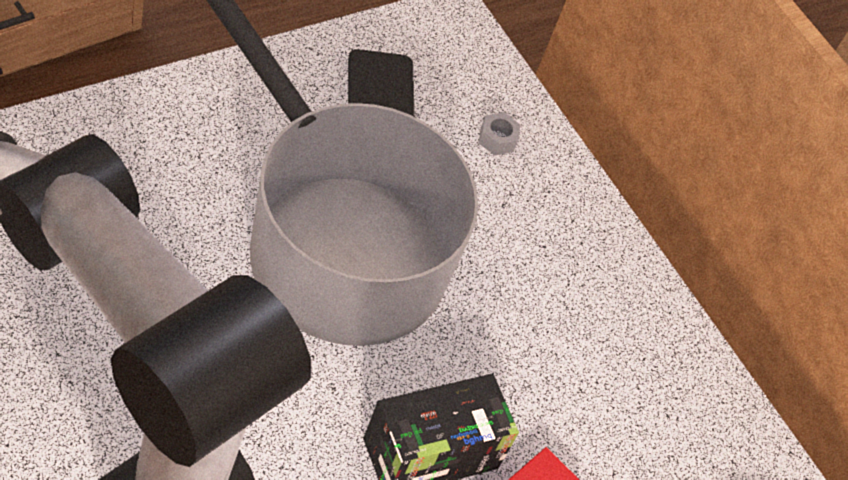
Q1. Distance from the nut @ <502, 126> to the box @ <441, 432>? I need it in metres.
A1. 0.42

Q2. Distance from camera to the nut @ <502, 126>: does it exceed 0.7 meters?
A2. yes

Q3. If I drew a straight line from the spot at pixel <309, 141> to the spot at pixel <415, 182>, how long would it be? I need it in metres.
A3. 0.12

